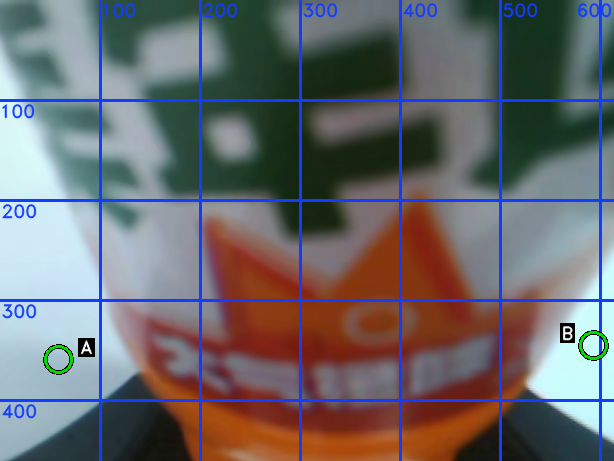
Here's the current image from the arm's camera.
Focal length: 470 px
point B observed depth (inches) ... 7.7
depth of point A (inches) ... 7.2
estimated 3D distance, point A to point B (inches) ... 8.4
